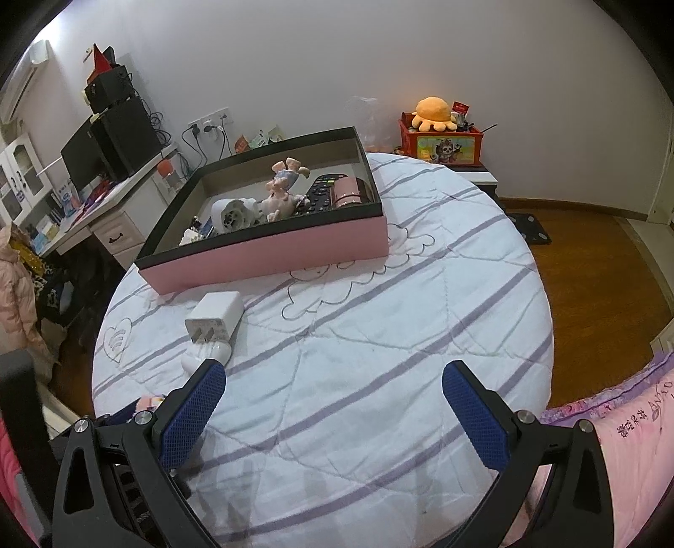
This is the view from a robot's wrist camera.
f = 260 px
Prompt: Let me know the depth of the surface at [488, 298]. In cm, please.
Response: ~18.9 centimeters.

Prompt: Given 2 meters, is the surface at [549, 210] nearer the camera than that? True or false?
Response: True.

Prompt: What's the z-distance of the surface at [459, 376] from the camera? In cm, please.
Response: ~9.1 centimeters.

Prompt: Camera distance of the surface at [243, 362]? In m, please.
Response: ~0.202 meters.

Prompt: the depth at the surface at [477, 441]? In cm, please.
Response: ~7.1 centimeters.

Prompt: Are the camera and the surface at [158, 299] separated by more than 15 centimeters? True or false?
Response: True.

